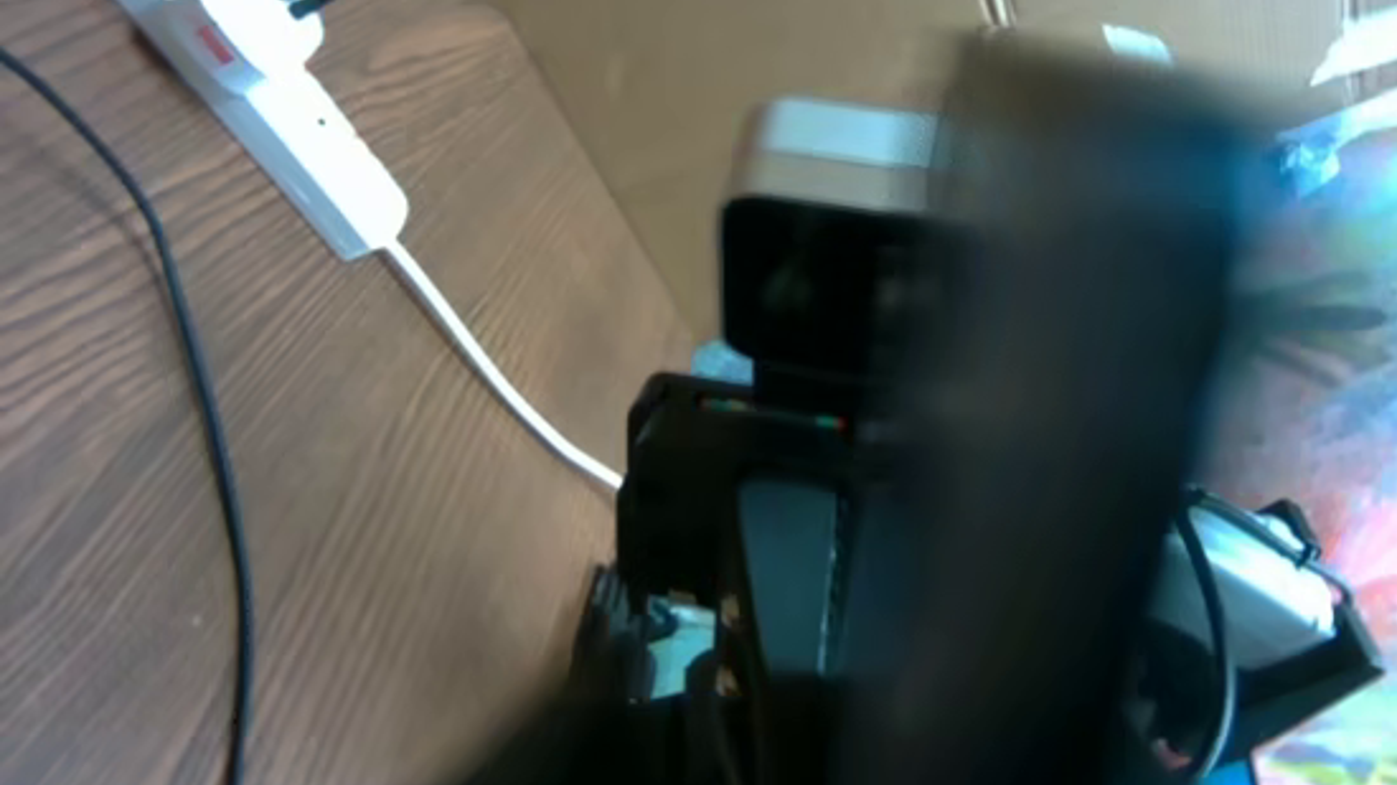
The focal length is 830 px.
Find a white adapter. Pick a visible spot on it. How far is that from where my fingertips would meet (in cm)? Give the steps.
Where the fingertips would meet: pixel (806, 674), depth ≈ 9.5 cm
White adapter: pixel (207, 8), depth ≈ 38.6 cm
Ahead = object depth - fingertip depth = 38.6 - 9.5 = 29.1 cm
Right of the fingertips ≈ -28.6 cm
Down from the fingertips ≈ -21.0 cm
Straight-line distance = sqrt(ahead^2 + right^2 + down^2) = sqrt(29.1^2 + (-28.6)^2 + (-21.0)^2) = 45.9 cm
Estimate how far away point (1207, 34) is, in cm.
79.8
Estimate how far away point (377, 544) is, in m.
0.442
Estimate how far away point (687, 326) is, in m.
0.982
